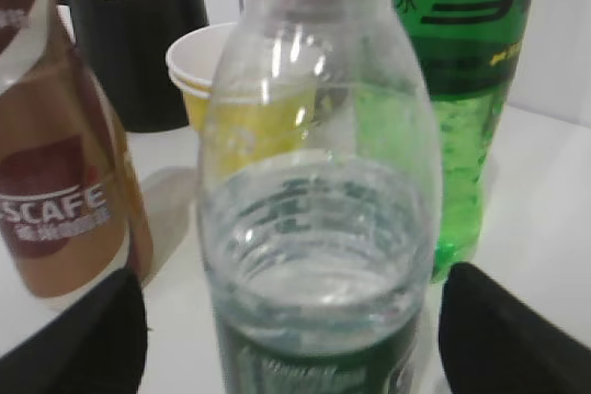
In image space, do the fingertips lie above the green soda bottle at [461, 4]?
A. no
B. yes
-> A
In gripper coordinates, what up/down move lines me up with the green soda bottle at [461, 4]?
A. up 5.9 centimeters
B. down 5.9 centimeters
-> A
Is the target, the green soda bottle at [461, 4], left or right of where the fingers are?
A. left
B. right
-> B
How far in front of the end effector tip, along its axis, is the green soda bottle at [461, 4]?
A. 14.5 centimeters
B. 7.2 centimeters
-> B
